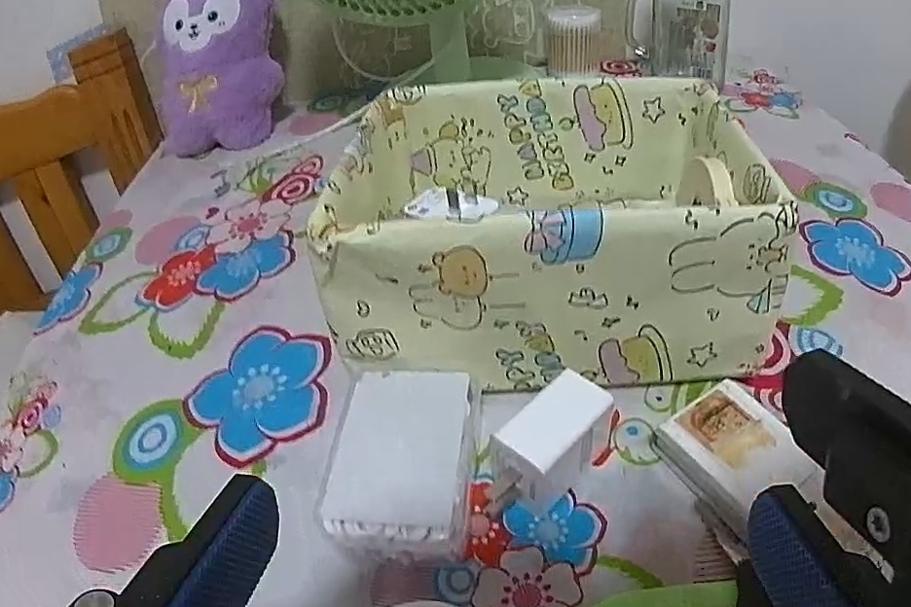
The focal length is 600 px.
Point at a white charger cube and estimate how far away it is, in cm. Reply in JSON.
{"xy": [552, 438], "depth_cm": 21.8}
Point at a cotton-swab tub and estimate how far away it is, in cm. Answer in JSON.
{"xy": [573, 36], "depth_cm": 55.3}
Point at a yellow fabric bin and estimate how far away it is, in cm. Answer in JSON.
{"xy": [562, 297], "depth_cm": 23.7}
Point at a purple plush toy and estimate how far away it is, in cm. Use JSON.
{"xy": [216, 44], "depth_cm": 48.0}
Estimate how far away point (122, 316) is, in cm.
35.5
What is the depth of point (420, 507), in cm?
20.8
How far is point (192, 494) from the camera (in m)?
0.248
